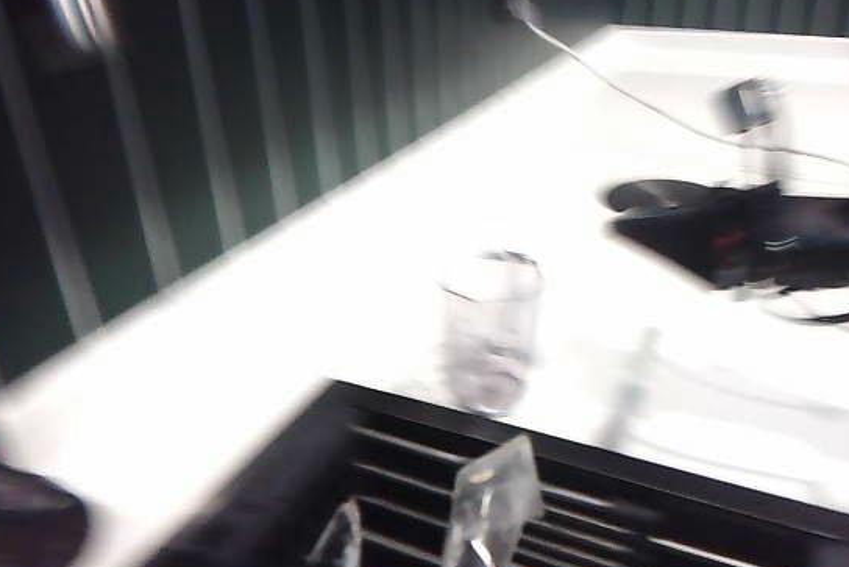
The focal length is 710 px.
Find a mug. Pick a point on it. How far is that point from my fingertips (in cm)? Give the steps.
Where the fingertips would meet: at (401, 551), depth ≈ 9.5 cm
Mug: at (489, 328), depth ≈ 48.8 cm
Forward = object depth − fingertip depth = 48.8 − 9.5 = 39.3 cm
Right of the fingertips ≈ 2.2 cm
Down from the fingertips ≈ 0.5 cm
Straight-line distance = √(forward² + right² + down²) = √(39.3² + 2.2² + 0.5²) = 39.4 cm
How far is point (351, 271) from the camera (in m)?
0.731
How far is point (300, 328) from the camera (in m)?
0.631
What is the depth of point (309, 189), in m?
0.709
